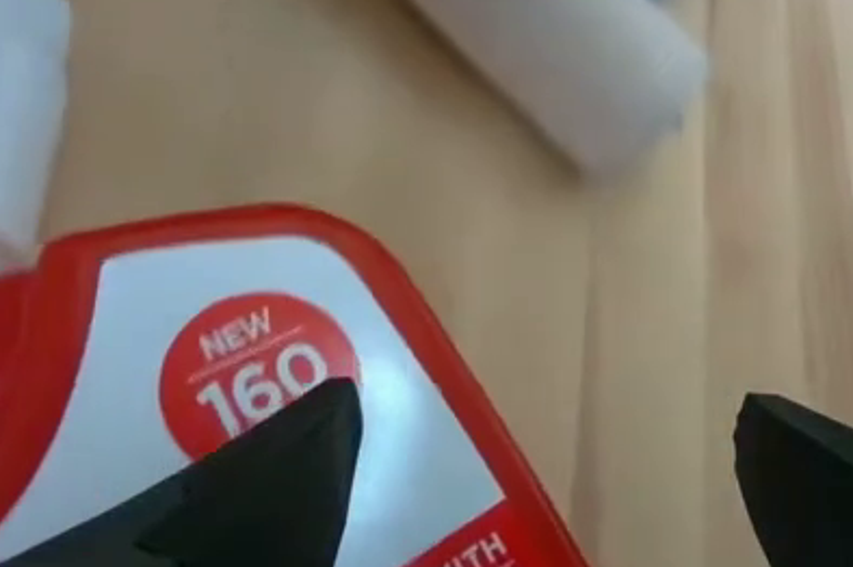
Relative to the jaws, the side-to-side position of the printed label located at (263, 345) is 2 in left.
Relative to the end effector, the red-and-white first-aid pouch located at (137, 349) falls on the left.
